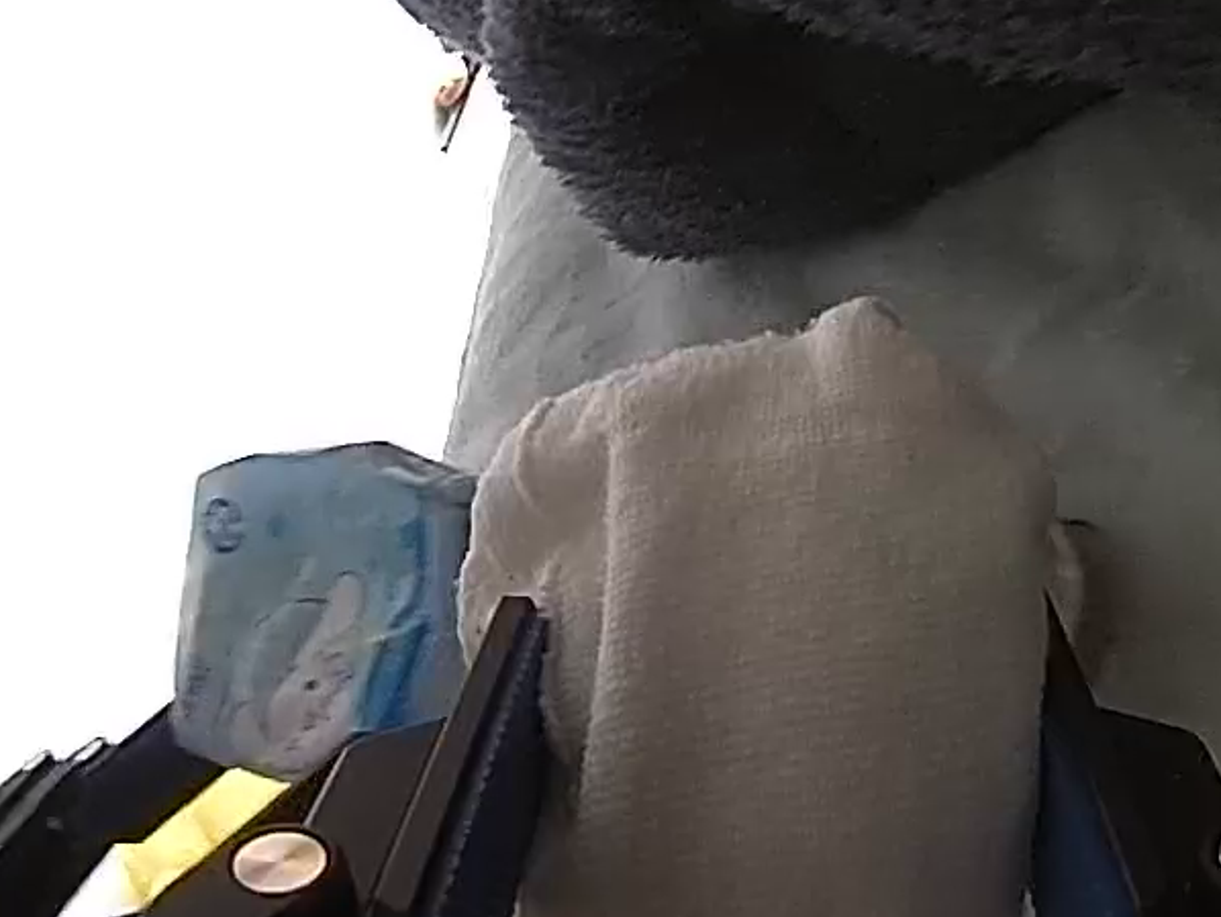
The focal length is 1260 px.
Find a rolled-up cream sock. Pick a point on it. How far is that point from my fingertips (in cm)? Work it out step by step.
Where the fingertips would meet: at (781, 643), depth ≈ 12.9 cm
Rolled-up cream sock: at (791, 554), depth ≈ 10.1 cm
Forward = object depth − fingertip depth = 10.1 − 12.9 = -2.8 cm
Right of the fingertips ≈ 0.1 cm
Down from the fingertips ≈ -1.5 cm
Straight-line distance = √(forward² + right² + down²) = √((-2.8)² + 0.1² + (-1.5)²) = 3.2 cm
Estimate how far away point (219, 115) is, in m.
1.73
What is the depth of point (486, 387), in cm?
40.2
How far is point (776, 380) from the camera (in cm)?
11.4
